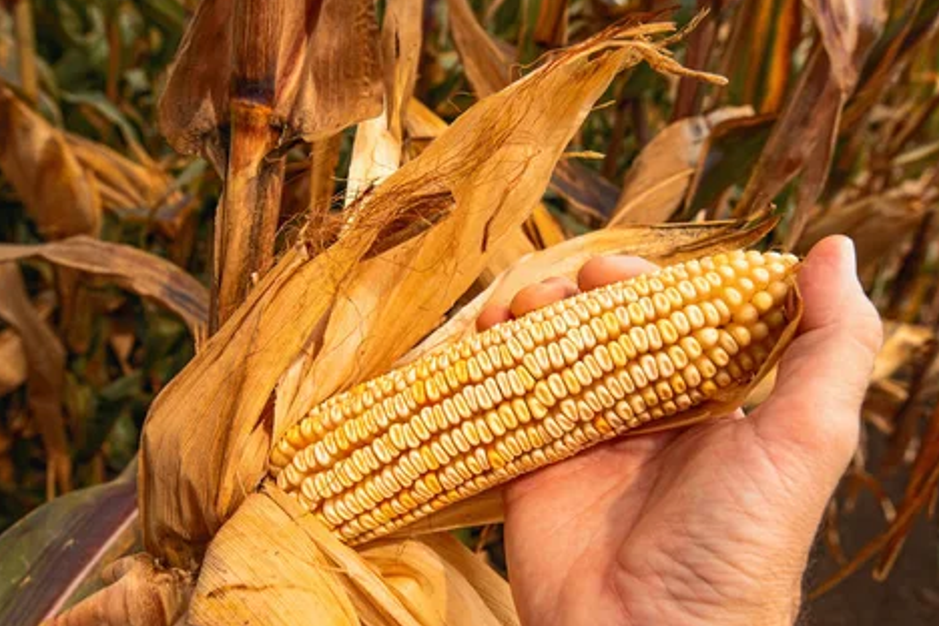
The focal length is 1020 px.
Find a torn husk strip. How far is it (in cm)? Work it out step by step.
Pixel: (362, 289)
Endpoints: (141, 506), (663, 25)
Size in pixels = sqrt((663 - 141)**2 + (506 - 25)**2) = 710 px
Physical size ~ 22.9 cm
Depth = focal length * physical size / size in pixels = 1020 * 22.9 / 710 = 32.9 cm
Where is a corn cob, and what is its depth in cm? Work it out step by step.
Pixel: (536, 392)
Endpoints: (283, 488), (789, 287)
Size in pixels = sqrt((789 - 283)**2 + (488 - 287)**2) = 544 px
Physical size ~ 17.5 cm
Depth = focal length * physical size / size in pixels = 1020 * 17.5 / 544 = 32.8 cm
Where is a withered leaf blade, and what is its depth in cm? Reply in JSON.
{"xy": [113, 271], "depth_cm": 45.9}
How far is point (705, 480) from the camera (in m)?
0.327
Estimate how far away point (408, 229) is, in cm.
34.1
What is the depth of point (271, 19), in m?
0.290
